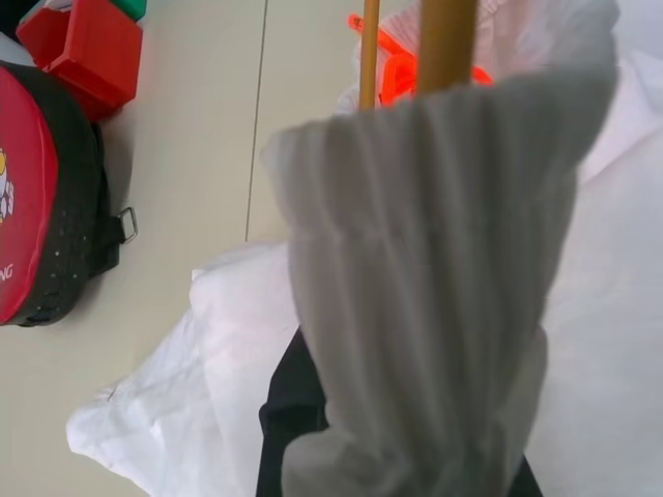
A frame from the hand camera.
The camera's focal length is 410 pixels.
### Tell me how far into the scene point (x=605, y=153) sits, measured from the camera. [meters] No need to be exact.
0.19 meters

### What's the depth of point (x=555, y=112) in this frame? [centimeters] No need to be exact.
7 centimeters

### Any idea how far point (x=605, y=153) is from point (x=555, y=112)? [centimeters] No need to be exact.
14 centimeters

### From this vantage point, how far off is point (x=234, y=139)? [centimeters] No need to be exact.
34 centimeters

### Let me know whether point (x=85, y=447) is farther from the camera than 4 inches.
Yes

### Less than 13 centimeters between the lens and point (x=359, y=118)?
Yes

